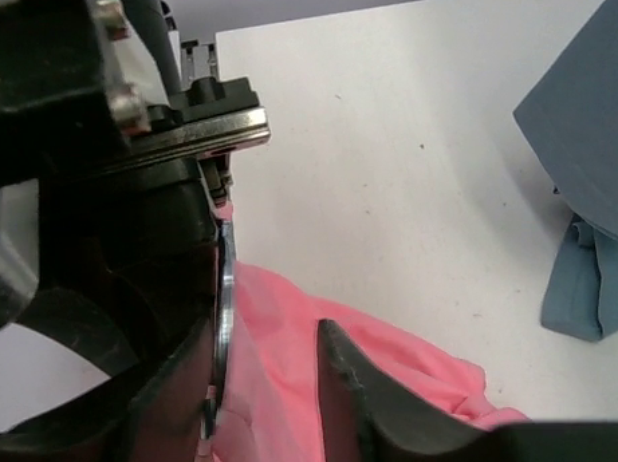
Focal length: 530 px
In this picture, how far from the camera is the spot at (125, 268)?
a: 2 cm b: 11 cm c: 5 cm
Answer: b
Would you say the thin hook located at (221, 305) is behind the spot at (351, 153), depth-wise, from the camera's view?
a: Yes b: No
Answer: b
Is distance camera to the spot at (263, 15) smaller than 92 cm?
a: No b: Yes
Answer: b
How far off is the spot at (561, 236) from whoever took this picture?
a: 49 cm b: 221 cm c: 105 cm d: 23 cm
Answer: a
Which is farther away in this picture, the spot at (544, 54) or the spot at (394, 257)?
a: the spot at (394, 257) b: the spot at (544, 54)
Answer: b
